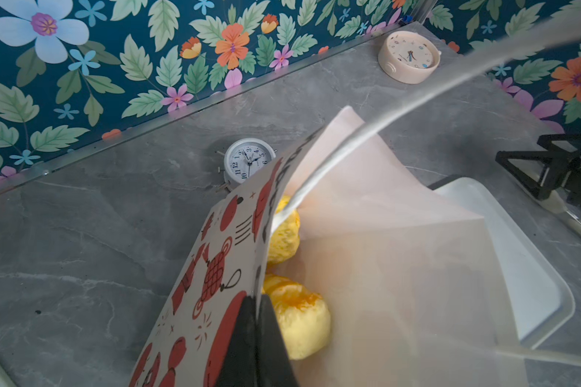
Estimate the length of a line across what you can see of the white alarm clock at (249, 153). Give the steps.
True size ~ 8.1 cm
Opposite edges: (224, 173), (265, 142)
Size in pixels = sqrt((265 - 224)**2 + (173 - 142)**2) = 51 px
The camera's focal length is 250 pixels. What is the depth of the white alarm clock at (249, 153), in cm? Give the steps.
Distance = focal length * true size / size in pixels = 250 * 8.1 / 51 = 39.7 cm
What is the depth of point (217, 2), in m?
0.380
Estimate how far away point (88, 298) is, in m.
0.319
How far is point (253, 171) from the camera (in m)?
0.376
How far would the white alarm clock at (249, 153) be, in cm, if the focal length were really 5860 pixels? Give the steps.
Distance = focal length * true size / size in pixels = 5860 * 8.1 / 51 = 930.7 cm
